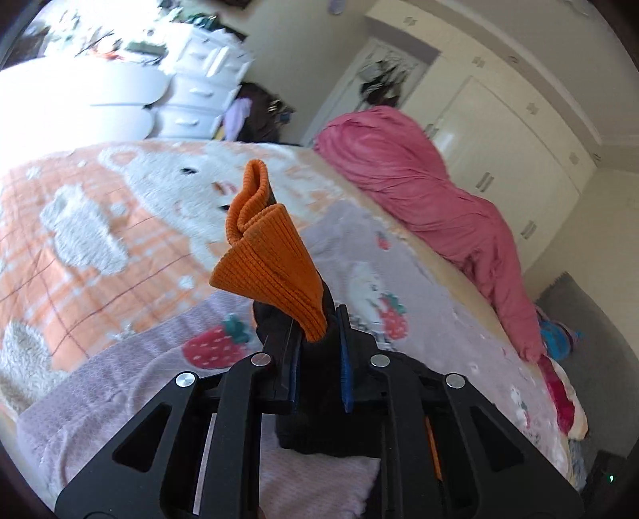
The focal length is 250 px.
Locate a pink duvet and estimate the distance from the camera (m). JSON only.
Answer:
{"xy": [419, 191], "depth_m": 1.023}

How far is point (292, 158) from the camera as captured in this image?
2.681 feet

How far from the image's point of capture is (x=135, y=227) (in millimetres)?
239

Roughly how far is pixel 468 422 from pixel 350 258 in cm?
41.7

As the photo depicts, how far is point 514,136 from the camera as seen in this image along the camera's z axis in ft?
5.84

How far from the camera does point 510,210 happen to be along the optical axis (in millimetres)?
2100

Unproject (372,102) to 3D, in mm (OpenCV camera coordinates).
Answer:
(681, -1951, 2685)

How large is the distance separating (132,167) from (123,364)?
33.4 centimetres

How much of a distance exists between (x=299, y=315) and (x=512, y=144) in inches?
116.94

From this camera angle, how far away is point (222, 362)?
0.19 meters

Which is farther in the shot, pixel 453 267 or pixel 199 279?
pixel 453 267

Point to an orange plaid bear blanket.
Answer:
(80,223)

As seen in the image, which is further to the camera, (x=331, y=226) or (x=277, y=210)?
(x=331, y=226)

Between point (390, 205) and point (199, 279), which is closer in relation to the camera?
point (199, 279)

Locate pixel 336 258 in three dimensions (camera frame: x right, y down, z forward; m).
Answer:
(0.030, 0.008, 0.425)

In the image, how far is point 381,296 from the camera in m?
0.43

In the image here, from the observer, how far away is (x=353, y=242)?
0.53m

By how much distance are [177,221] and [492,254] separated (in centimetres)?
134.9

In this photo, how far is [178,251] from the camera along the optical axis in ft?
0.84
